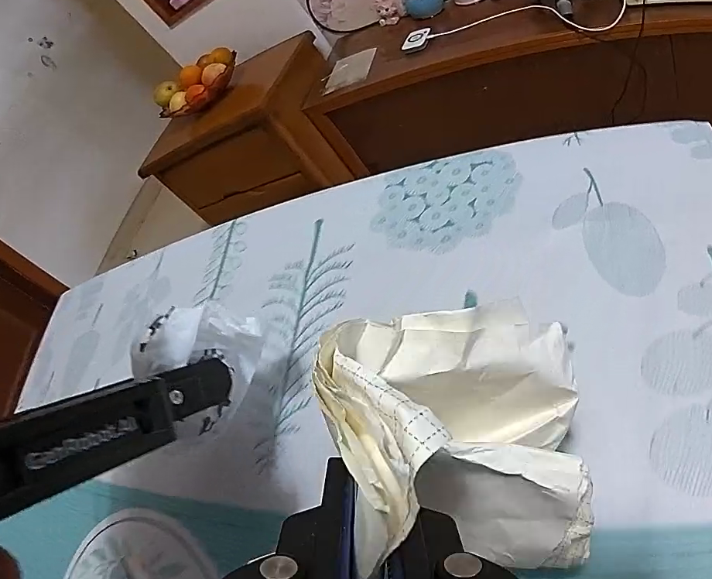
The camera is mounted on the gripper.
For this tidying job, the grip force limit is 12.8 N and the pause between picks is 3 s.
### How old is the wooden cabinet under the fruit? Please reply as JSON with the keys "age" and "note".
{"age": null, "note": "The cabinet's age can't be told from a photo."}

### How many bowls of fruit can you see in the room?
Just one

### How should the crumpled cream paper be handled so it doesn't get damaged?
Grip it gently and lift it slowly, since thin creased paper can tear easily.

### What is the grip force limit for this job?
The grip force limit is 12.8 N.

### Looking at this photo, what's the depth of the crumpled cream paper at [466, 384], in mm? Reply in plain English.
The camera sees the crumpled cream paper at [466, 384] at a depth of 122 mm.

